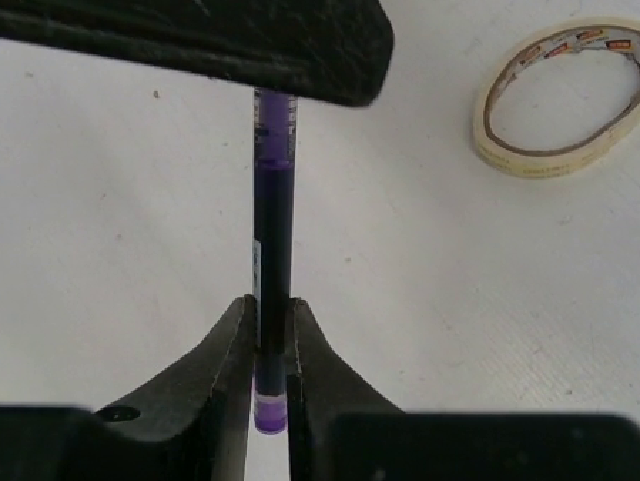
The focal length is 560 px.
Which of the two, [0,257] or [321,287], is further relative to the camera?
[0,257]

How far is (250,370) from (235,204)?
0.226 metres

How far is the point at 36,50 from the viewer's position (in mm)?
432

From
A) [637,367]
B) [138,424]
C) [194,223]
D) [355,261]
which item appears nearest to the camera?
[138,424]

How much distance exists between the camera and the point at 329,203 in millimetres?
337

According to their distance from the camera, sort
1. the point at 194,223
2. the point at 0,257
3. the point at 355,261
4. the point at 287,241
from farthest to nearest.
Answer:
the point at 0,257, the point at 194,223, the point at 355,261, the point at 287,241

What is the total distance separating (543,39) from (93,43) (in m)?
0.303

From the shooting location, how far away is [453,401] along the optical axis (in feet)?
0.951

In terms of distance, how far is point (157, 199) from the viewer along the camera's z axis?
1.202ft

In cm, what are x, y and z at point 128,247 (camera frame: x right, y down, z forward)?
(-12.5, 0.5, 36.1)

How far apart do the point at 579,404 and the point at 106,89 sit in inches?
14.39

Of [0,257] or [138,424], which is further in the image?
[0,257]

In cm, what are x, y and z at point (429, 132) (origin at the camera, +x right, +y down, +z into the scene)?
(6.5, -6.4, 33.5)

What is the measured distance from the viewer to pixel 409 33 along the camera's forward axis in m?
0.357

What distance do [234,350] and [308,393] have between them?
25 mm

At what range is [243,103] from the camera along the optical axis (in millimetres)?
372

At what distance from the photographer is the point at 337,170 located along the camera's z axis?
0.342 m

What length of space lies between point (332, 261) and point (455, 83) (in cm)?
13.0

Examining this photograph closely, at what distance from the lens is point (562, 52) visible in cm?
32.8

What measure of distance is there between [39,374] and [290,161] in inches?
11.92

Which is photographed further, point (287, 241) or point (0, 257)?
point (0, 257)

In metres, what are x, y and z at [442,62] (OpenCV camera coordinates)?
(0.075, -0.109, 0.346)

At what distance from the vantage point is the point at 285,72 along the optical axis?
0.264 feet
